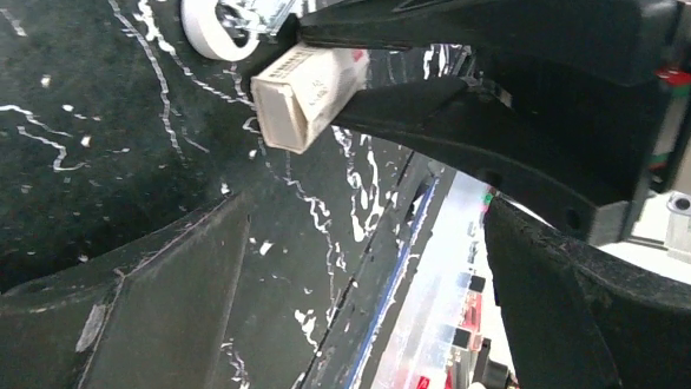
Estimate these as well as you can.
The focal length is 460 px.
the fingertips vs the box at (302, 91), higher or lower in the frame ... Lower.
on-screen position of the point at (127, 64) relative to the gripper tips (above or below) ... Above.
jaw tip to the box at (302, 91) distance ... 4.4 centimeters.
